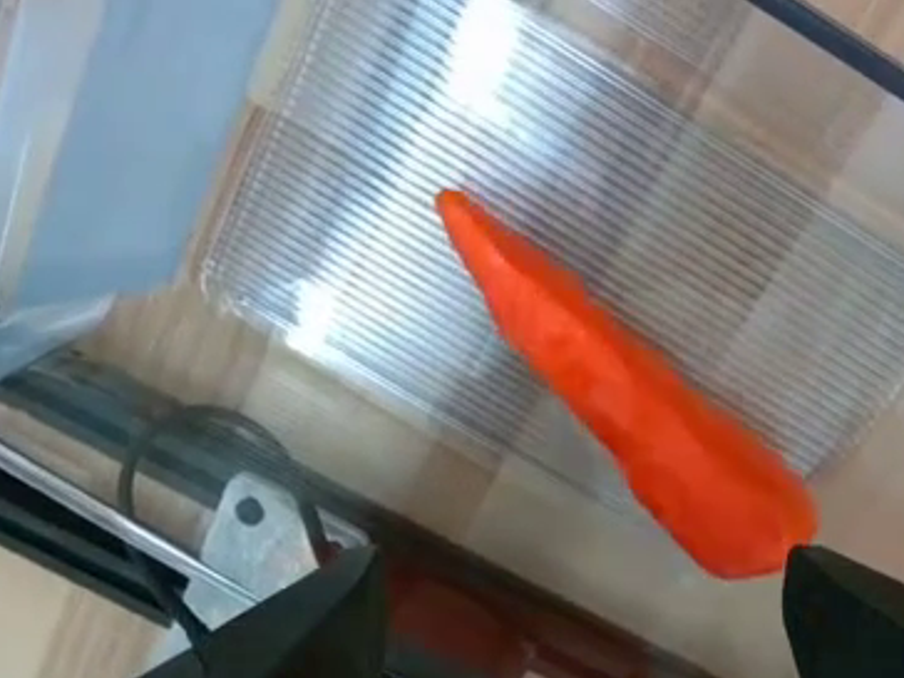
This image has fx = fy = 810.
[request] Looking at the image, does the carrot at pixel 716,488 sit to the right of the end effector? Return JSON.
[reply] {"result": true}
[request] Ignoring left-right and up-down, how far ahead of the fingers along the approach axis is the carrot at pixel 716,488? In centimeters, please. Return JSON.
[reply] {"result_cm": 12.4}
